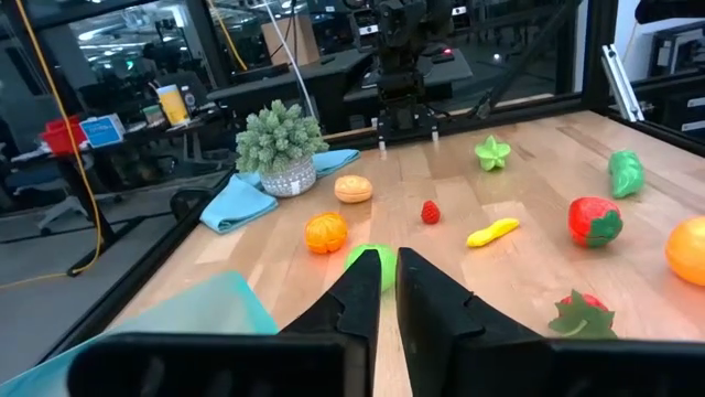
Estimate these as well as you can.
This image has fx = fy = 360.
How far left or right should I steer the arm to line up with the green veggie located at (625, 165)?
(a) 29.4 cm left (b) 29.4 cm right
b
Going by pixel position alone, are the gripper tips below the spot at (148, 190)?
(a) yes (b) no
a
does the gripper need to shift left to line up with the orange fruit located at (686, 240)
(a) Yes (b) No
b
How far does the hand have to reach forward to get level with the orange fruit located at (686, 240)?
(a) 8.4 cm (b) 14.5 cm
b
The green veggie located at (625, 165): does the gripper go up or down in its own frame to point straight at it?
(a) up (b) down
b
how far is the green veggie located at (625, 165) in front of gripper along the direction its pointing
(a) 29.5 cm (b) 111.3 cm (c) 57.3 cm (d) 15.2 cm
a
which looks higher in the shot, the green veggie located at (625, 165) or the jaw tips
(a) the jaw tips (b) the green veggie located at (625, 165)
b
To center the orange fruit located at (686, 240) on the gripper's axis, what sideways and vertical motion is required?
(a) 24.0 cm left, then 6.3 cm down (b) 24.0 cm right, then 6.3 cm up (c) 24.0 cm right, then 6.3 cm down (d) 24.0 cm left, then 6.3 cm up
c
